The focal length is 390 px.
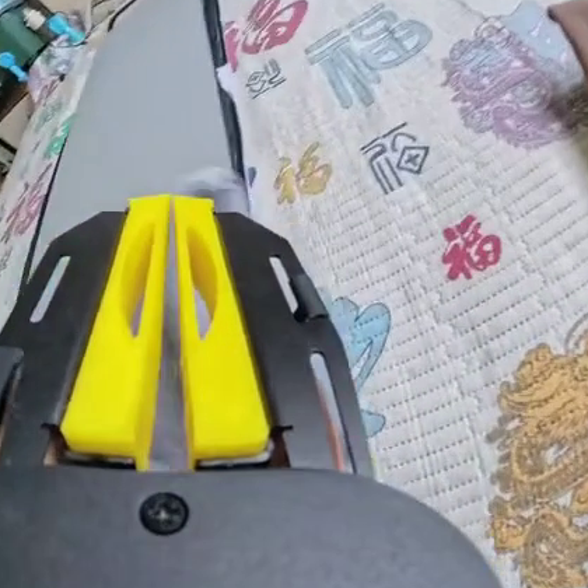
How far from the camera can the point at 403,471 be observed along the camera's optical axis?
45.3cm

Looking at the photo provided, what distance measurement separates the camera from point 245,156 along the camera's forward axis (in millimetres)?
747

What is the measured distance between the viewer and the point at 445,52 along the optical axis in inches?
24.35

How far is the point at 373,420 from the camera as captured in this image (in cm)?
49.3

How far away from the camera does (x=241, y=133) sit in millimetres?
778

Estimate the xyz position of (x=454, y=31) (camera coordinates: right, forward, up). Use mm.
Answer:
(333, 624, 450)

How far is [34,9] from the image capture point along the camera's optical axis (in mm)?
2178

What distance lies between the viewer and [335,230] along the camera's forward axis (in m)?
0.610

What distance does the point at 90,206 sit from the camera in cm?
94.8

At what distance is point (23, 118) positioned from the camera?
2.318 m
